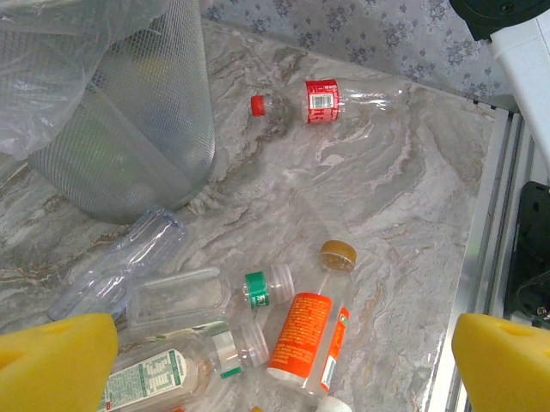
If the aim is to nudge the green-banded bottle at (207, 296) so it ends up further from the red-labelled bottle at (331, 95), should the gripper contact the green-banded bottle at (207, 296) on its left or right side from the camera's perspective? right
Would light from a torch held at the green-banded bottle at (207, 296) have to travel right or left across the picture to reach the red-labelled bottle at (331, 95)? right
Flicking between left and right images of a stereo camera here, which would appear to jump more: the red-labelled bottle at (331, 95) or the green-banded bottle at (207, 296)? the green-banded bottle
